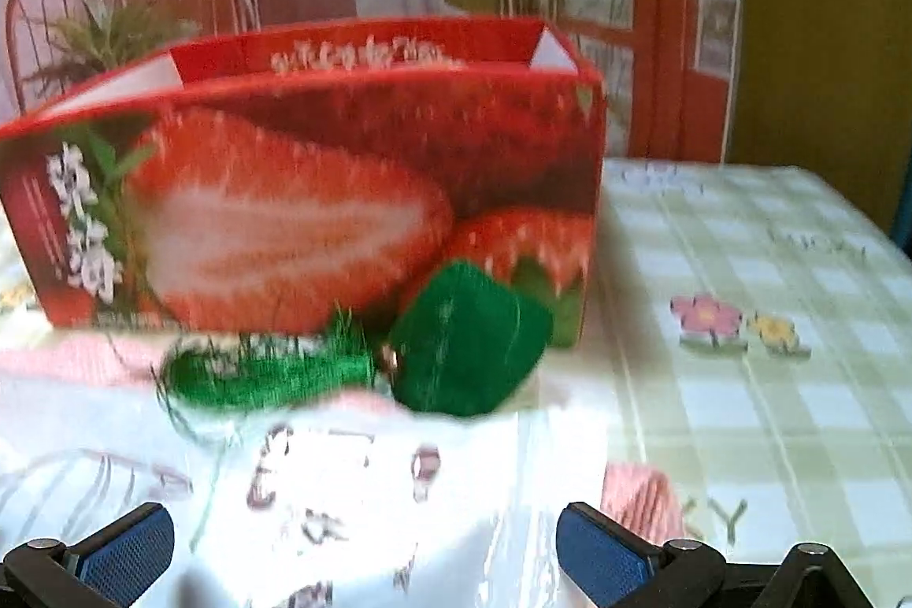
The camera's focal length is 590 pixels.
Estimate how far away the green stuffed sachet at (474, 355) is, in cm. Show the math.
True size ≈ 5.1 cm
Edge pixels: (405, 312), (519, 384)
Apparent size = √((519 − 405)² + (384 − 312)²) = 135 px
Depth = focal length × true size / apparent size = 590 × 5.1 / 135 = 22.3 cm
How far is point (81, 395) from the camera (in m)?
0.212
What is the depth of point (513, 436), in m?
0.184
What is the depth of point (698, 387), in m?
0.238
